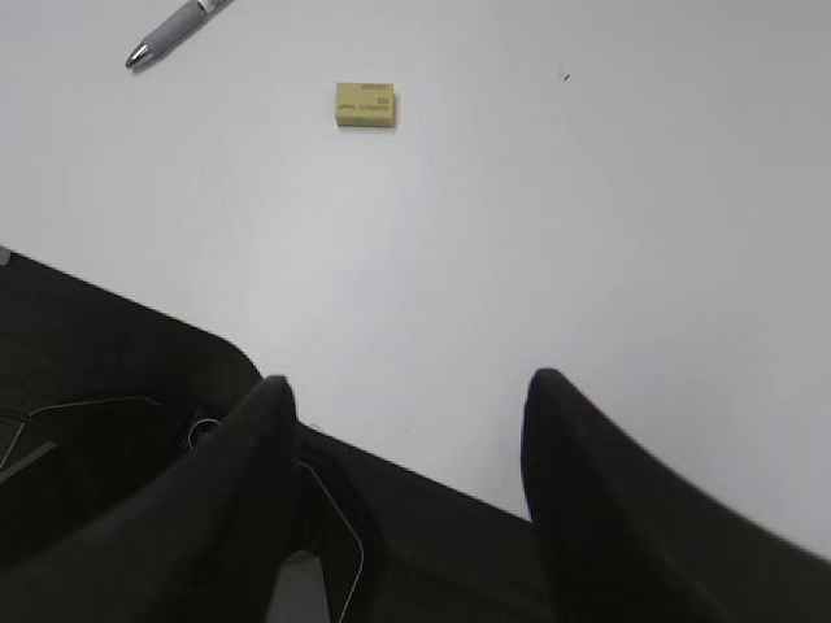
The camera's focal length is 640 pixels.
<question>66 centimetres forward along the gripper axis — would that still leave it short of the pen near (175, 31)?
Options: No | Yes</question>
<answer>No</answer>
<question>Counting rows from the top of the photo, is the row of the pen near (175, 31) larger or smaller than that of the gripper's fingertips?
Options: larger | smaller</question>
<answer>smaller</answer>
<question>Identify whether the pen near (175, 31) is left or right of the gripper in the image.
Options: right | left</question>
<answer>left</answer>
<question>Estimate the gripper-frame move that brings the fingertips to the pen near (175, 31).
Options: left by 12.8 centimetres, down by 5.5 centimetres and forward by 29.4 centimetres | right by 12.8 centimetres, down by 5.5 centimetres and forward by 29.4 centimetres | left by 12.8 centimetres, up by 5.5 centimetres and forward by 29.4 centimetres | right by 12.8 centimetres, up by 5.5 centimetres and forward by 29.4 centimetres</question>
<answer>left by 12.8 centimetres, up by 5.5 centimetres and forward by 29.4 centimetres</answer>
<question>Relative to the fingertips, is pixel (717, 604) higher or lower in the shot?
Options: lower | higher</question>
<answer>lower</answer>
